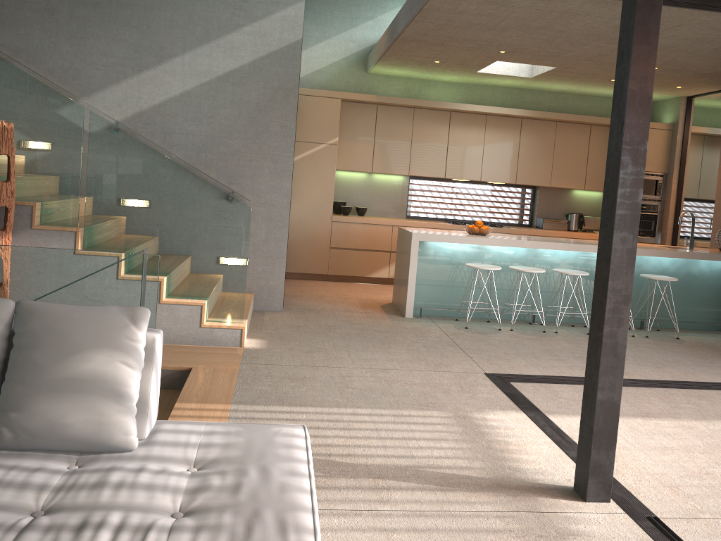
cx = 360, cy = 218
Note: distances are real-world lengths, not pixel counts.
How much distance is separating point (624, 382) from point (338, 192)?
16.8 feet

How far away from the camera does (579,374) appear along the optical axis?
16.2 ft

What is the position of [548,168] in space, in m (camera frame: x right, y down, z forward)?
(2.71, -0.73, 8.99)

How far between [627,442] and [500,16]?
366 centimetres

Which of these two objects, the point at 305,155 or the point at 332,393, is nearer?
the point at 332,393

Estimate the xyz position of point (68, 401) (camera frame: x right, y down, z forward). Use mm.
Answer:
(-979, 615, 2086)

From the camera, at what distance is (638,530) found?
2.65 m

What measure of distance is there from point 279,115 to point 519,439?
3949mm

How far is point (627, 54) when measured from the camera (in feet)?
9.09

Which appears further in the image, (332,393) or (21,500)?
(332,393)

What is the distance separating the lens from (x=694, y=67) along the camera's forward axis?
22.8ft

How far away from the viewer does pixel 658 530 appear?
8.68ft

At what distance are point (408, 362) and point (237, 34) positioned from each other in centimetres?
357

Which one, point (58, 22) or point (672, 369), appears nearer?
point (672, 369)

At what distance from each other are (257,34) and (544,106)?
16.2 feet

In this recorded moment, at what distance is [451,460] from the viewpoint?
318cm

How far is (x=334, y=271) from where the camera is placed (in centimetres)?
848

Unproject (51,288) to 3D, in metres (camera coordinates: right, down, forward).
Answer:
(-1.38, 0.31, 2.78)

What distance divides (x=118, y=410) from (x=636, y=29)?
2.59 m

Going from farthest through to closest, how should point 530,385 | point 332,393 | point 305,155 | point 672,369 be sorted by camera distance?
point 305,155 → point 672,369 → point 530,385 → point 332,393

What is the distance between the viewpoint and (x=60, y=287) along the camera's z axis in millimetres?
2787

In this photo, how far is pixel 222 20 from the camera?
6.12 metres

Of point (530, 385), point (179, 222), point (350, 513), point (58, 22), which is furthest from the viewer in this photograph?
point (58, 22)
